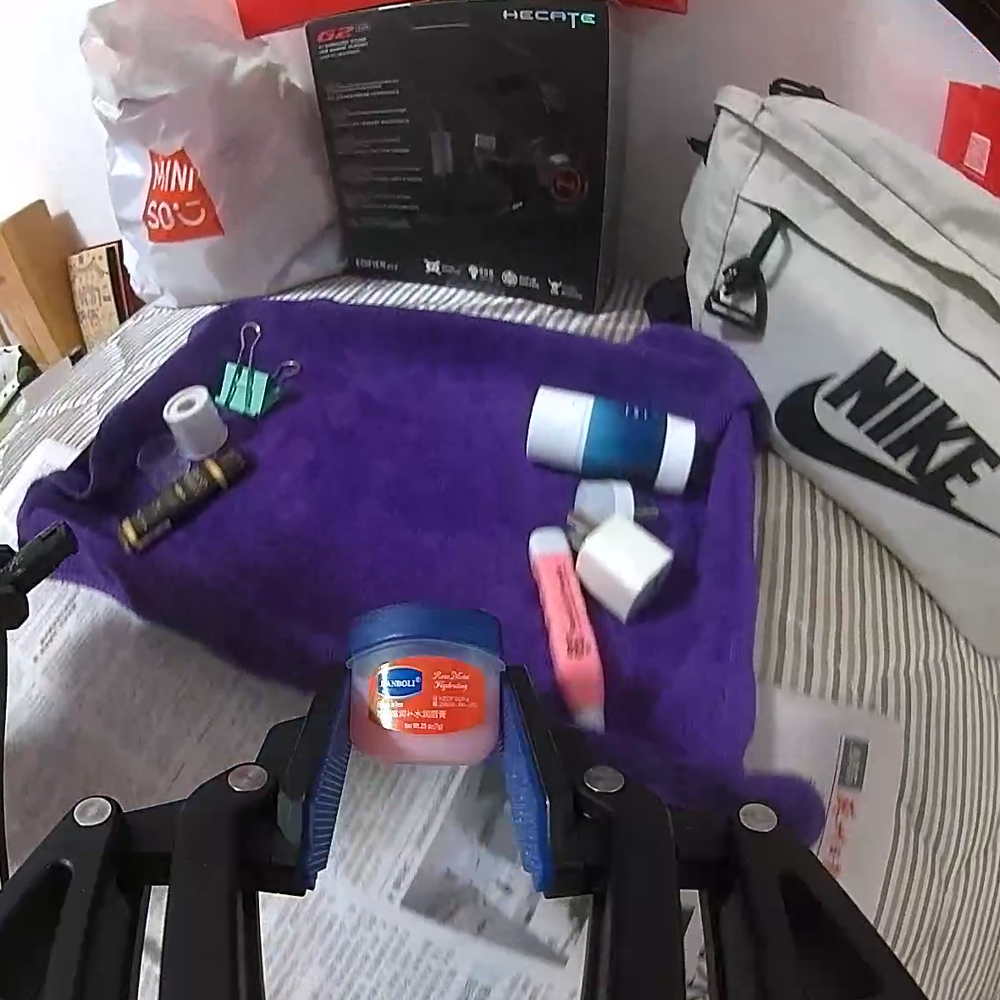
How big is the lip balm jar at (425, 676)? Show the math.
Actual size ≈ 3.4 cm
Opposite edges: (422, 763), (428, 606)
Size in pixels = sqrt((428 - 422)^2 + (763 - 606)^2) = 157 px
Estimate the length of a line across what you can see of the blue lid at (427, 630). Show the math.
Actual size ≈ 3.5 cm
Opposite edges: (350, 630), (500, 630)
Size in pixels = 500 - 350 = 150 px
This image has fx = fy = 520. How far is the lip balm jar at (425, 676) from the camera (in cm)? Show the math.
Depth = focal length * actual size / size in pixels = 520 * 3.4 / 157 = 11.3 cm
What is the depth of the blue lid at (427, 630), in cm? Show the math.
Depth = focal length * actual size / size in pixels = 520 * 3.5 / 150 = 12.1 cm
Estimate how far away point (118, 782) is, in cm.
17.1
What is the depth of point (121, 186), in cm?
32.1
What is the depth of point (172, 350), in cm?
37.2
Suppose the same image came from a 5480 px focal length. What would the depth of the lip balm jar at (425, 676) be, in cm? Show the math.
Depth = focal length * actual size / size in pixels = 5480 * 3.4 / 157 = 118.7 cm
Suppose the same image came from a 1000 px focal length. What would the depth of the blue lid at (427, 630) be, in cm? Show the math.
Depth = focal length * actual size / size in pixels = 1000 * 3.5 / 150 = 23.3 cm
